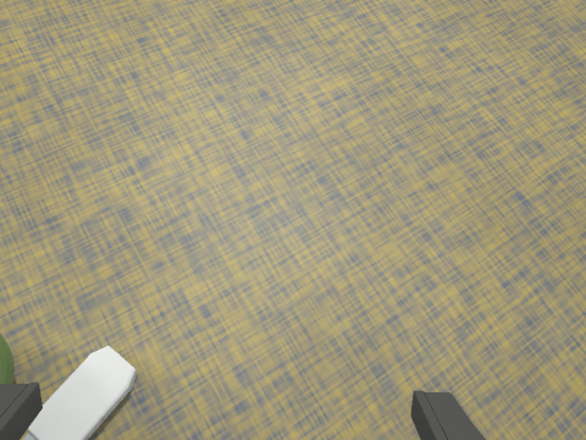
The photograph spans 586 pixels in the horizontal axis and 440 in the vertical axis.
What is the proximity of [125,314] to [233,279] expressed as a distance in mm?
47

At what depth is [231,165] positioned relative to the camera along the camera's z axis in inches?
8.66

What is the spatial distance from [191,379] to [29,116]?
5.70 inches

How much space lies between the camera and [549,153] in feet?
0.846

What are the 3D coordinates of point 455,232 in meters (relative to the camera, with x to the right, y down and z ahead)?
(0.080, 0.006, 0.227)

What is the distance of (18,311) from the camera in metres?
0.177

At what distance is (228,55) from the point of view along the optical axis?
246 mm

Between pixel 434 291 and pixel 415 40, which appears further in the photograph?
pixel 415 40

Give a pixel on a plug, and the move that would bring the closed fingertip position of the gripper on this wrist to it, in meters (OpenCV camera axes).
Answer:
(84, 399), offset (-0.060, 0.023, 0.054)

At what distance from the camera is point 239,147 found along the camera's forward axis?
0.225 metres

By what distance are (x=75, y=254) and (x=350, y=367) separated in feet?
0.416

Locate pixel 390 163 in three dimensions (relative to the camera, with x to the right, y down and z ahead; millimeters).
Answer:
(50, -29, 237)

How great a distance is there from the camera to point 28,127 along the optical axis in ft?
0.684

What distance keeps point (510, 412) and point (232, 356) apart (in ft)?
0.396

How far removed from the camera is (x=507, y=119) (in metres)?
0.262

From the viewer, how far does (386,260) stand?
21.5 cm

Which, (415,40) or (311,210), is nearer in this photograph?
(311,210)
